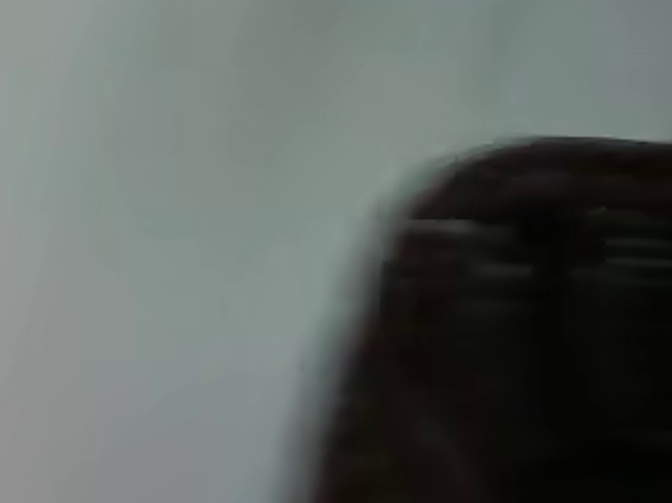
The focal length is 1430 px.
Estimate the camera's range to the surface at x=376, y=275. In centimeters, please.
42.4
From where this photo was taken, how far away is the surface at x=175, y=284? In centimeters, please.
47.5
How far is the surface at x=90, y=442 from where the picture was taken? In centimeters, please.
45.7
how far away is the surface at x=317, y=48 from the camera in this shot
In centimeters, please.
49.9
